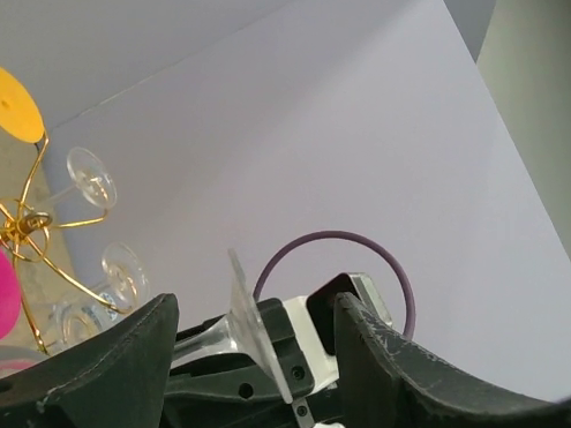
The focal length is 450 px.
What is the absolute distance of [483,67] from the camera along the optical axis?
2.113m

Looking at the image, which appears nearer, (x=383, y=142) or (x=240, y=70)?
(x=383, y=142)

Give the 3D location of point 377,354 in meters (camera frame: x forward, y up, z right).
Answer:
(0.091, -0.029, 0.019)

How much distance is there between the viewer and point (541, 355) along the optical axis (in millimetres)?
817

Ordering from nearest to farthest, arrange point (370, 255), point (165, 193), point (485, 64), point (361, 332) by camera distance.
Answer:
point (361, 332), point (370, 255), point (165, 193), point (485, 64)

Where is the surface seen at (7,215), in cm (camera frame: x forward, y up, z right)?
(35.4, -0.1, -22.3)

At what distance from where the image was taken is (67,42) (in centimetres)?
82.3

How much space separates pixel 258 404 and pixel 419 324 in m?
0.686

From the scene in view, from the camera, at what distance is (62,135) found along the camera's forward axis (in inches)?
40.58

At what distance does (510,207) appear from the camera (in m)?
0.853

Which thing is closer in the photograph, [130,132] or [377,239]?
[377,239]

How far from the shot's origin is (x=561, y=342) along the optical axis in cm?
81.6

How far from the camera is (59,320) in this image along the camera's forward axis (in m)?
0.318

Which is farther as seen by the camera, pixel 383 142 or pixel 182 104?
pixel 182 104

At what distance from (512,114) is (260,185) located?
1.616 m

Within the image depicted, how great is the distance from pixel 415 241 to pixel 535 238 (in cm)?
22.0

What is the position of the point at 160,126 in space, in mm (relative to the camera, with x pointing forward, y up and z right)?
(990, 193, -275)

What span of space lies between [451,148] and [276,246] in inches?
15.57

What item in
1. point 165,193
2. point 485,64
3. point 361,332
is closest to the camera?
point 361,332

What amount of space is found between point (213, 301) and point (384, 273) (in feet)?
1.137

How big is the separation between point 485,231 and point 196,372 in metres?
0.768

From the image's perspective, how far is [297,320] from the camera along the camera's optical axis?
0.274 m

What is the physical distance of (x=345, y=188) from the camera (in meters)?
0.905
